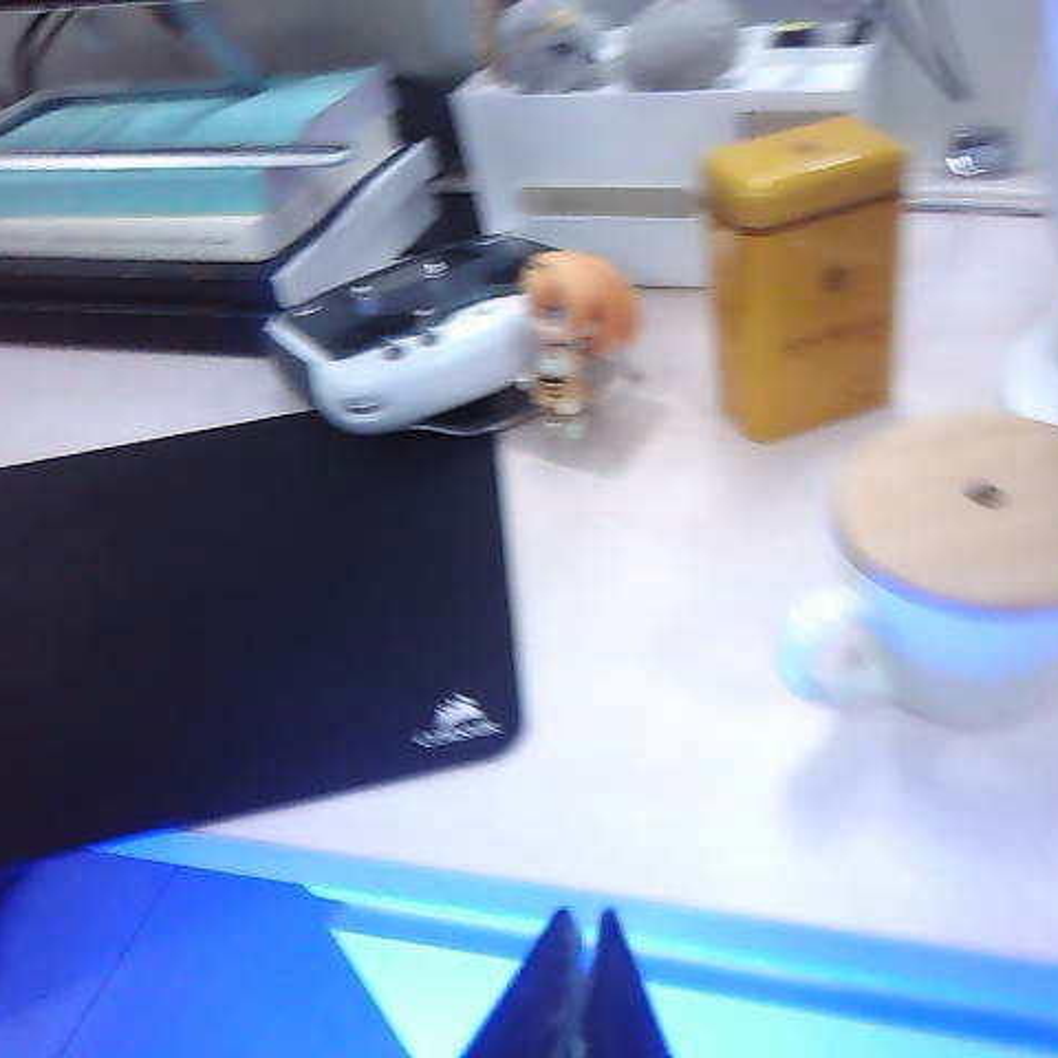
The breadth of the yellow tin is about 8.9cm.
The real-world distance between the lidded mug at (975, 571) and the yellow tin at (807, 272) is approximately 19.7cm.
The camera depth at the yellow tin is 45.7cm.
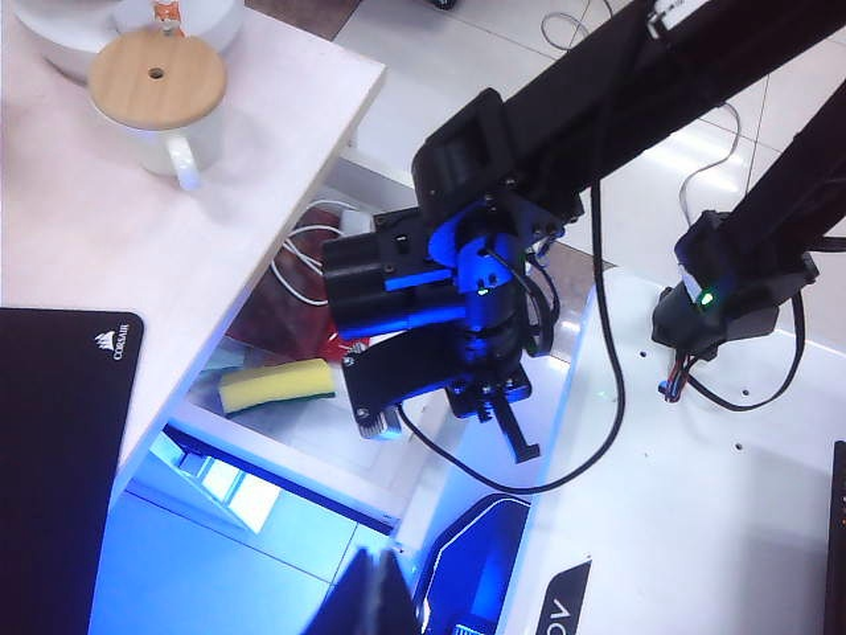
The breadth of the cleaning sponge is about 3.6cm.
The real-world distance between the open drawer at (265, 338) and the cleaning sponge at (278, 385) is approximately 8.3cm.
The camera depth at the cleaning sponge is 56.3cm.
